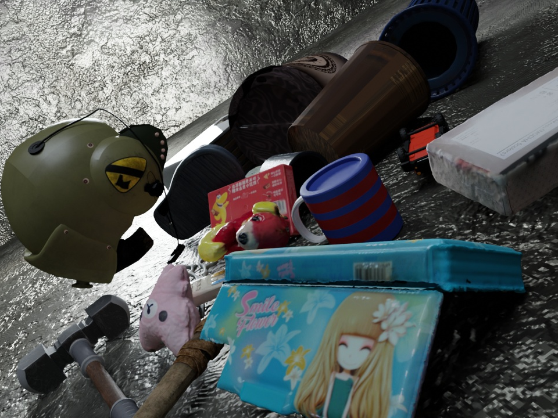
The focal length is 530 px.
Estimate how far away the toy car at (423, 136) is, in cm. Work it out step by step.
Endpoints: (438, 112), (412, 171)
Actual span ≈ 7.1 cm
Span in pixels = √((438 - 412)² + (171 - 112)²) = 64 px
Distance = focal length · actual span / span in pixels = 530 · 7.1 / 64 = 58.8 cm
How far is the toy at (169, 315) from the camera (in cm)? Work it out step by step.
Endpoints: (185, 266), (144, 349)
Actual span ≈ 9.7 cm
Span in pixels = √((185 - 144)² + (349 - 266)²) = 93 px
Distance = focal length · actual span / span in pixels = 530 · 9.7 / 93 = 55.3 cm
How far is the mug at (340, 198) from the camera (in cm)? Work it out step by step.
Endpoints: (291, 217), (401, 217)
Actual span ≈ 11.2 cm
Span in pixels = 401 - 291 = 110 px
Distance = focal length · actual span / span in pixels = 530 · 11.2 / 110 = 54.0 cm
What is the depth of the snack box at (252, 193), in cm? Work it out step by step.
Endpoints: (207, 196), (297, 196)
Actual span ≈ 11.4 cm
Span in pixels = 297 - 207 = 90 px
Distance = focal length · actual span / span in pixels = 530 · 11.4 / 90 = 67.1 cm
